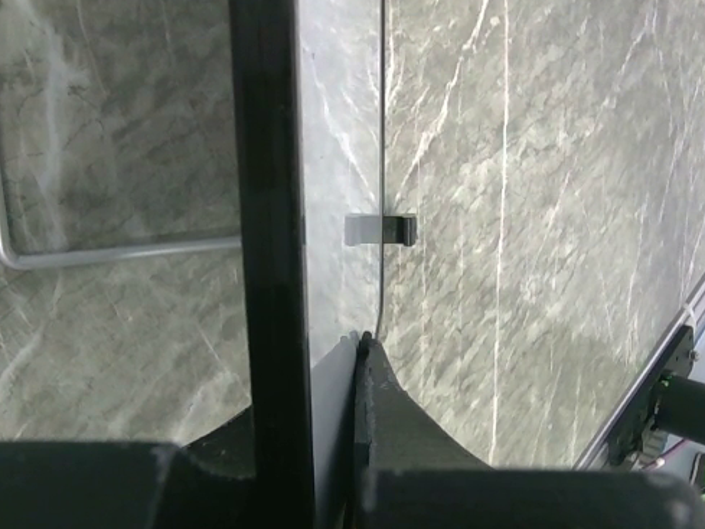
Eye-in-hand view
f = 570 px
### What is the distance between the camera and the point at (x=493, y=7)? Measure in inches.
approximately 12.7in

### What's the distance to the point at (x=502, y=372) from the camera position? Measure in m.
approximately 0.392m

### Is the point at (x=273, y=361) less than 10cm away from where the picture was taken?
yes

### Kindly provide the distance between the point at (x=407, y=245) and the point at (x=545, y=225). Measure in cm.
approximately 15.3cm

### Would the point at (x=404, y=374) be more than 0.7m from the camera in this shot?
no

